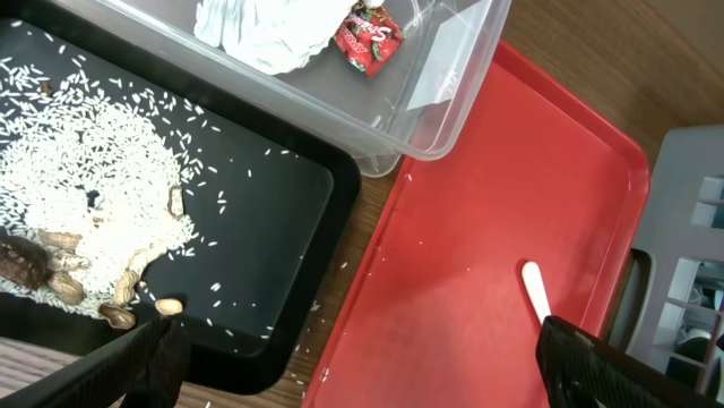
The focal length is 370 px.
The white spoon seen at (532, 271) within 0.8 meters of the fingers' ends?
Yes
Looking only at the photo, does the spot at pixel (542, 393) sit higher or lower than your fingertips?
In the photo, the spot at pixel (542, 393) appears lower than the fingertips.
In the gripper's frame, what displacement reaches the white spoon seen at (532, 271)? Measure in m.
Go 0.173 meters to the right, 0.154 meters down and 0.237 meters forward.
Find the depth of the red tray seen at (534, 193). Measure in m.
Looks like 0.382 meters.
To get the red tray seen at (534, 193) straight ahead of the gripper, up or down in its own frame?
In the gripper's frame, pointing straight at the red tray seen at (534, 193) requires the gripper to move down.
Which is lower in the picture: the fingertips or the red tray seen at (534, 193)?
The fingertips are lower in the picture.
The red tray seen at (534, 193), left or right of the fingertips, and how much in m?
It's 0.179 meters to the right.
